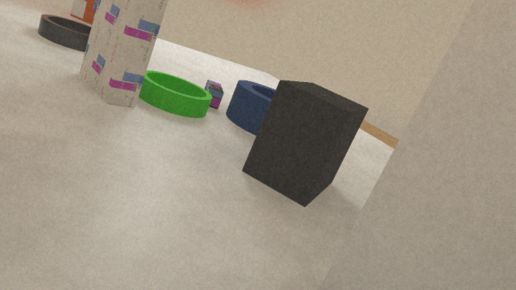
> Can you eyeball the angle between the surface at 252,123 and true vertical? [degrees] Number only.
0
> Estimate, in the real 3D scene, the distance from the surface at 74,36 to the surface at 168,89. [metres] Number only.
0.197
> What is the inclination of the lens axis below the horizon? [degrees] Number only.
16
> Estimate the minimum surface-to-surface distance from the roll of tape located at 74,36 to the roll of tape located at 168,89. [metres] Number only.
0.122
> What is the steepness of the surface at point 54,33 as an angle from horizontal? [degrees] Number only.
90
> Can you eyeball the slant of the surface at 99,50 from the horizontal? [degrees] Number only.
90
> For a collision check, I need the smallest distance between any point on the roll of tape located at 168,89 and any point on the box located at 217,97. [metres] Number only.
0.014
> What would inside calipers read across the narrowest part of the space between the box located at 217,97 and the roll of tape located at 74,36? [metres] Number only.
0.161
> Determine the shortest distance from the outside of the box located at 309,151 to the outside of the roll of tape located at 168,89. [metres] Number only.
0.105
